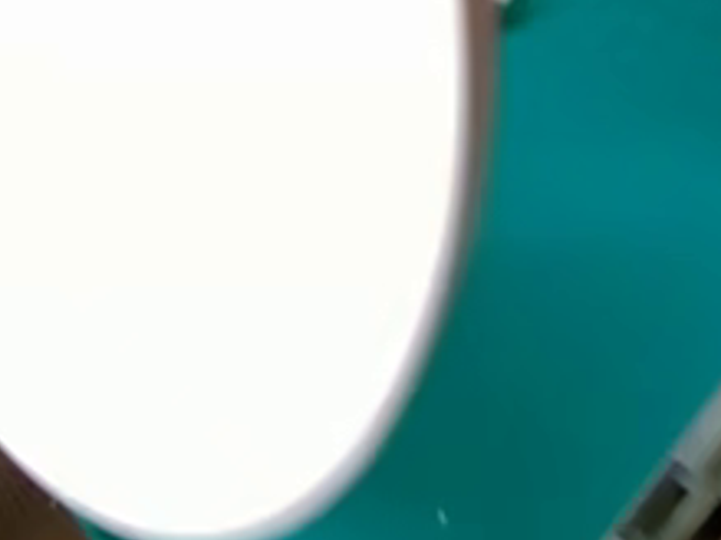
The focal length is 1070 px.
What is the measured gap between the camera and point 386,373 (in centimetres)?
15.4

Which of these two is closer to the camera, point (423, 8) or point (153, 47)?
point (423, 8)

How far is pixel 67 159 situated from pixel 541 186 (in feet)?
1.03

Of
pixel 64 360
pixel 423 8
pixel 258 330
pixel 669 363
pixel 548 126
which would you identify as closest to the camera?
pixel 423 8

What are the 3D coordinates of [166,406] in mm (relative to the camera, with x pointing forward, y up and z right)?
(202, -26, -37)

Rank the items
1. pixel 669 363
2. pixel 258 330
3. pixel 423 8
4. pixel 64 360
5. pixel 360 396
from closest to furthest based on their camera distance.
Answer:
pixel 423 8, pixel 360 396, pixel 258 330, pixel 64 360, pixel 669 363

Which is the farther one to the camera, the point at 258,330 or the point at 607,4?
the point at 607,4

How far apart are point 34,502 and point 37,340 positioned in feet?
1.23

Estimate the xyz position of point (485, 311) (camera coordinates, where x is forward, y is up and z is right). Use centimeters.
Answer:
(48.5, -1.8, 5.4)

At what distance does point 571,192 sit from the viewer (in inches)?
19.21

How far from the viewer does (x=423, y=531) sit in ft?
1.51

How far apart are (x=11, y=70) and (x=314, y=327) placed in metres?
0.09

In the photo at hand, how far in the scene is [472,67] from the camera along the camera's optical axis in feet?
0.44

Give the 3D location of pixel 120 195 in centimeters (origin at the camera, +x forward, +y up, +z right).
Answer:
(20.9, 1.5, -4.8)

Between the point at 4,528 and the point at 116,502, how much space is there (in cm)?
40.5

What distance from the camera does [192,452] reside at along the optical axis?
0.637ft

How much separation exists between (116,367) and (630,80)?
0.35 meters

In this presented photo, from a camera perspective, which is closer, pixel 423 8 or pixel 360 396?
pixel 423 8

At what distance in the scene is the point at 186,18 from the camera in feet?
0.61

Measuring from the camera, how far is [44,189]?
221 millimetres

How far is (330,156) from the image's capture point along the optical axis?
0.554 feet

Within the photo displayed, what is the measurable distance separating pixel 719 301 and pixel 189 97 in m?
0.31

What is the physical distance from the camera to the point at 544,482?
44.7cm
